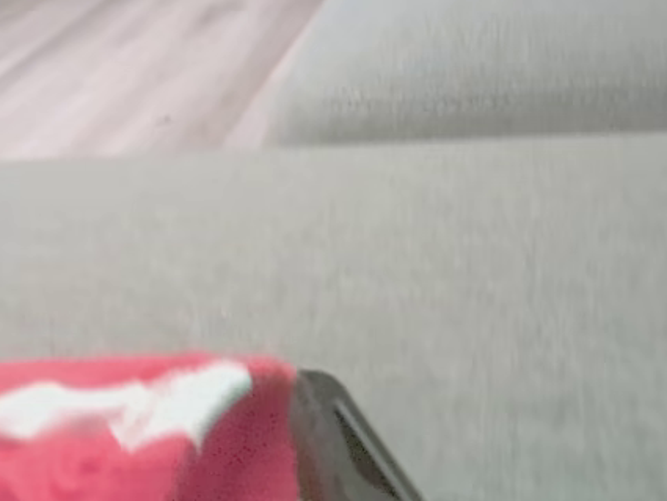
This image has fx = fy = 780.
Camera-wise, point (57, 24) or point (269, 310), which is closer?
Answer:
point (269, 310)
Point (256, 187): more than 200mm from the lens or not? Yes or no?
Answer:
yes
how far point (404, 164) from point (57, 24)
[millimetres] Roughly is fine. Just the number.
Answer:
2054
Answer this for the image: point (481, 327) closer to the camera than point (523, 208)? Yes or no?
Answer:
yes
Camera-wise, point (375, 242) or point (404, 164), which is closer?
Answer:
point (375, 242)
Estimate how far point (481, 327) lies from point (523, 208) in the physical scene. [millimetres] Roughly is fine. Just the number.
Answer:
74
